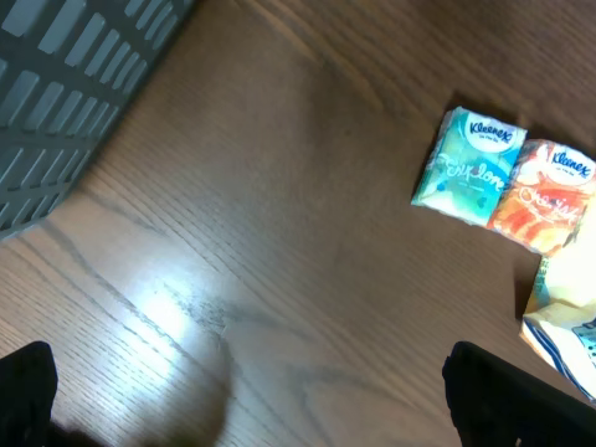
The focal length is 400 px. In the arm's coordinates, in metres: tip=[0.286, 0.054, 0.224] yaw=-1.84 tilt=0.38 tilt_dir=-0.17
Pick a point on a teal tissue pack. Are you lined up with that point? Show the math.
Teal tissue pack: at (465, 179)
Where the gripper would land: (255, 243)
Offset right in the image: about 0.148 m
Offset up in the image: about 0.052 m
Image right, in the arm's axes = (cos(yaw), sin(yaw)) = (cos(-1.84), sin(-1.84)) = (-0.266, -0.964)
Image up, in the arm's axes = (-sin(yaw), cos(yaw)) = (0.964, -0.266)
Move = offset right * image right + offset up * image up = 0.148 * (-0.266, -0.964) + 0.052 * (0.964, -0.266) = (0.011, -0.157) m
New position = tip + move = (0.286, 0.054) + (0.011, -0.157) = (0.297, -0.103) m
Length of the move = sqrt(0.011^2 + (-0.157)^2) = 0.157 m
Lined up (within 0.02 m)? 0.157 >= 0.02, so no
